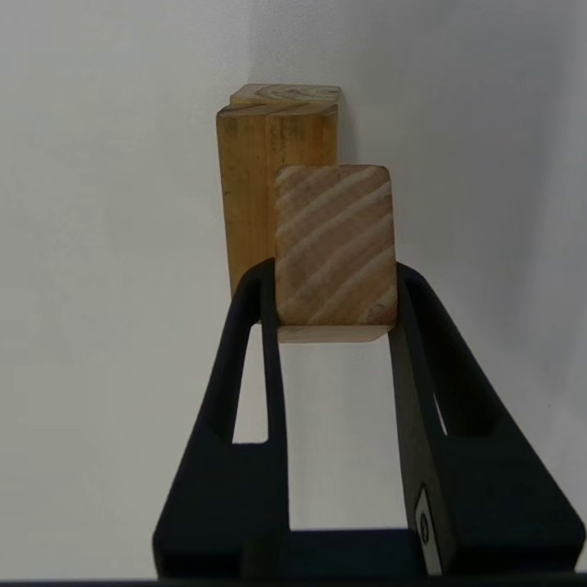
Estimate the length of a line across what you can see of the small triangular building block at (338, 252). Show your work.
True size ≈ 2.4 cm
Opposite edges: (276, 254), (395, 252)
Size in the image = √((395 − 276)² + (254 − 252)²) = 119 px
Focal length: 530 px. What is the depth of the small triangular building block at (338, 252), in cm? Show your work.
Distance from the camera = focal length × true size ÷ size in the image = 530 × 2.4 ÷ 119 = 10.7 cm
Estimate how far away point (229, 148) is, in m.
0.135
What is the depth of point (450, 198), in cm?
17.4
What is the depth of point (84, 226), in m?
0.190
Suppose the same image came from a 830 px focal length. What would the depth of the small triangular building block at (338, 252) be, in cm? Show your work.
Distance from the camera = focal length × true size ÷ size in the image = 830 × 2.4 ÷ 119 = 16.7 cm
